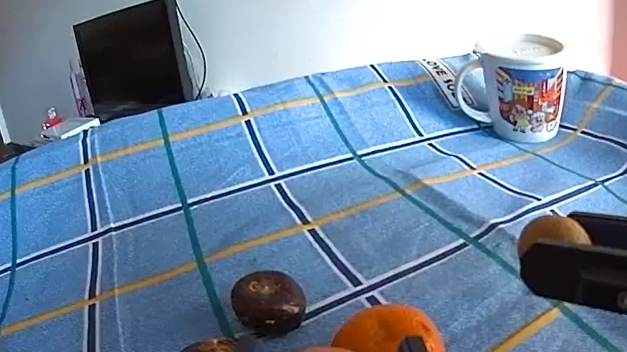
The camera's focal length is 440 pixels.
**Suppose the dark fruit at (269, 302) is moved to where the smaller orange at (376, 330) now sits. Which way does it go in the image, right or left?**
right

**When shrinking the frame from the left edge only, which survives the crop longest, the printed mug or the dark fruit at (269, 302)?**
the printed mug

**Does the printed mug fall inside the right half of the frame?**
yes

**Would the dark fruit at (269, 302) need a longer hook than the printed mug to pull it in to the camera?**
no

